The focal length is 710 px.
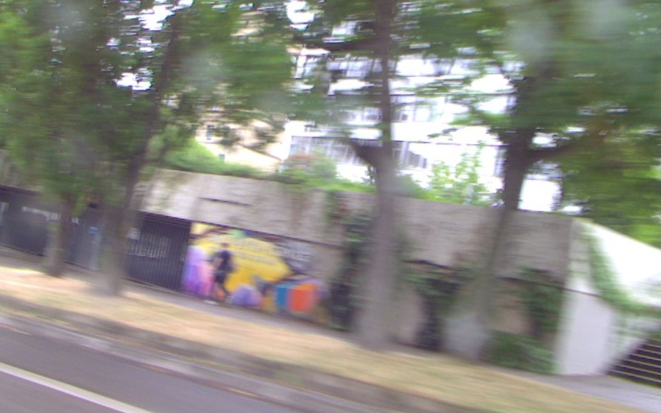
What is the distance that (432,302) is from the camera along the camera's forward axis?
17.4m

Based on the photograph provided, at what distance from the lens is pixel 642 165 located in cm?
1189

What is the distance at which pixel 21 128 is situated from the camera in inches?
536

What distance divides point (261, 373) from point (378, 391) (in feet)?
5.04

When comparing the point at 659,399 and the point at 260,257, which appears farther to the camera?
the point at 260,257

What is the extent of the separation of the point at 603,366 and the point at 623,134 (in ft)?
26.9

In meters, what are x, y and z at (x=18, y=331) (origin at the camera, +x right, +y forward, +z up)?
(-4.32, 9.42, -1.66)

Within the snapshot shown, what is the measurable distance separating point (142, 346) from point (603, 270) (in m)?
11.5

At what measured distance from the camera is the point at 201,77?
877 centimetres

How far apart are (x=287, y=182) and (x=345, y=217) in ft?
8.68

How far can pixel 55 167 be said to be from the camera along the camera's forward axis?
42.8 ft

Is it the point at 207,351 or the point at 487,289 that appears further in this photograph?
the point at 487,289

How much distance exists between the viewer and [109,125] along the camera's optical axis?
1421 cm

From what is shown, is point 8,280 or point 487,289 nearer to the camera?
point 487,289

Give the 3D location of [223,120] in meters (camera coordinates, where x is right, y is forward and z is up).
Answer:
(-2.31, 15.14, 1.76)

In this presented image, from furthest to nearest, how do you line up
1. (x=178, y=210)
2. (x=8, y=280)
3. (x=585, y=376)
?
(x=178, y=210) > (x=585, y=376) > (x=8, y=280)

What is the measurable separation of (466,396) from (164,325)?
4.64 m

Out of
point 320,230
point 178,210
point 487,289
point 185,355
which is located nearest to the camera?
point 185,355

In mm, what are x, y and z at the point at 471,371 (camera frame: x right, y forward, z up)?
(1850, 9437, -2111)

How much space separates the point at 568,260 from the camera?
1600 centimetres

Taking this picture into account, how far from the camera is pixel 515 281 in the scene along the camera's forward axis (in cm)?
1650

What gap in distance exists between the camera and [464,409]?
24.5 ft

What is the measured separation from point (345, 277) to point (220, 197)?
18.8 ft
